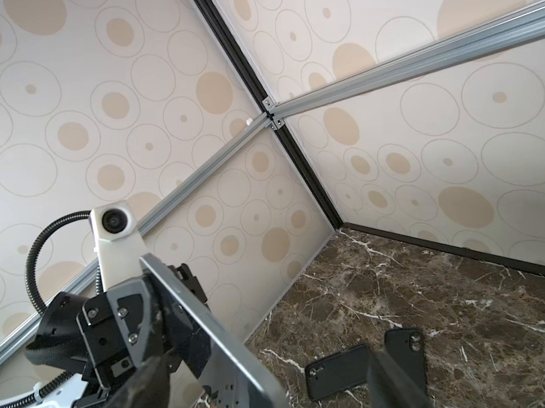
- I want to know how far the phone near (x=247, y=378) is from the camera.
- 11.9 cm
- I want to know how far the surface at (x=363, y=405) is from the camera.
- 54.9 cm
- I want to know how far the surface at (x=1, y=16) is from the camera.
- 57.9 cm
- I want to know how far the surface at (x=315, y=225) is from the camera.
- 101.9 cm
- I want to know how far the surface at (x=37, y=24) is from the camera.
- 60.7 cm
